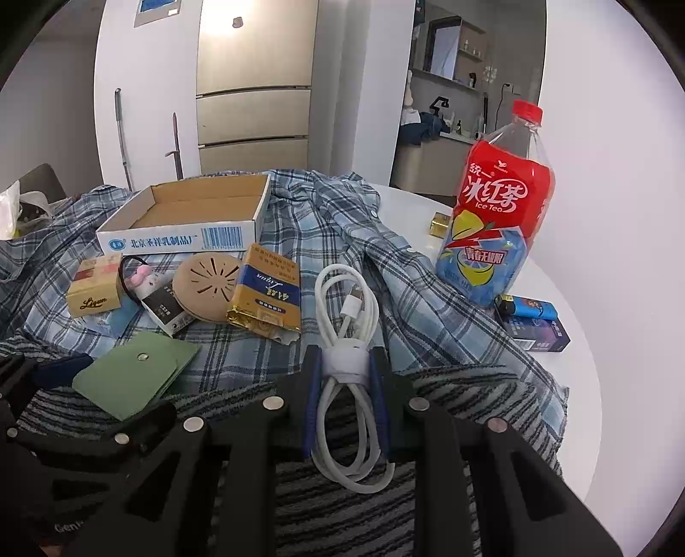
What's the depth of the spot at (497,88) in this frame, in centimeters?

The camera is 134.0 centimeters from the spot at (497,88).

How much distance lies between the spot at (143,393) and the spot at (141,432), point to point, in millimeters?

About 48 millimeters, straight-line.

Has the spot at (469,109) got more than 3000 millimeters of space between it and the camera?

no

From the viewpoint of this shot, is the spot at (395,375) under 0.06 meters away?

no

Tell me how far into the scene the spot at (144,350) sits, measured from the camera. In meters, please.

About 0.159 meters.

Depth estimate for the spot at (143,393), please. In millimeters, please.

That's 120 millimeters.

